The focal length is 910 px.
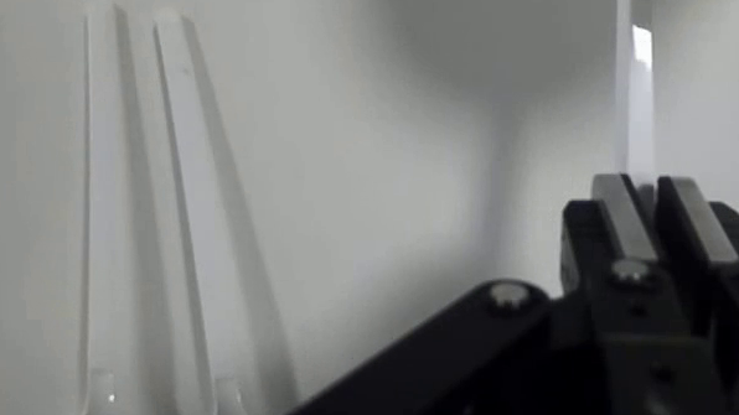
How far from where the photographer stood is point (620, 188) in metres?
0.158

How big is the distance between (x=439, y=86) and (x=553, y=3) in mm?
36

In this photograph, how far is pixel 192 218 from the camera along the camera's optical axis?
0.249m

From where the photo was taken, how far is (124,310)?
0.258 m

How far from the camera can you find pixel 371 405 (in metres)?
0.102

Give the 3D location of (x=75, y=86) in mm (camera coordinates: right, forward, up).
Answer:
(-75, 247, 32)

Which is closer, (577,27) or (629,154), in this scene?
(629,154)

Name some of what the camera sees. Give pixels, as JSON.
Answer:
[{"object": "thin white plastic utensil", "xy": [642, 94]}]

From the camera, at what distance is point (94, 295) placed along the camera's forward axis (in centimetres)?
25.9

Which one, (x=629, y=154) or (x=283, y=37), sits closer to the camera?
(x=629, y=154)

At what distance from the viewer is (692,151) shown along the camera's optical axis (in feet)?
0.738

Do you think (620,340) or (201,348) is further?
(201,348)

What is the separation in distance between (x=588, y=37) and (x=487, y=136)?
0.119ft

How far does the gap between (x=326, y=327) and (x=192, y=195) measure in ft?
0.164

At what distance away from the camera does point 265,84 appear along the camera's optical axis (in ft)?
0.782

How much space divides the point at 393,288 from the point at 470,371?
0.458ft

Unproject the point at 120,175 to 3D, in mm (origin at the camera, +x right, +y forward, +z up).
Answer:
(-64, 250, 9)

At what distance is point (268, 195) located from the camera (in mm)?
245
